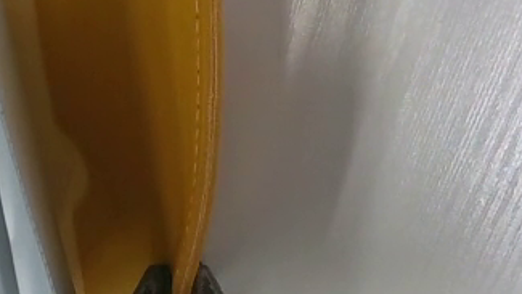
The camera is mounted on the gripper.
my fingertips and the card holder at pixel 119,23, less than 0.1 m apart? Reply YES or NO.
YES.
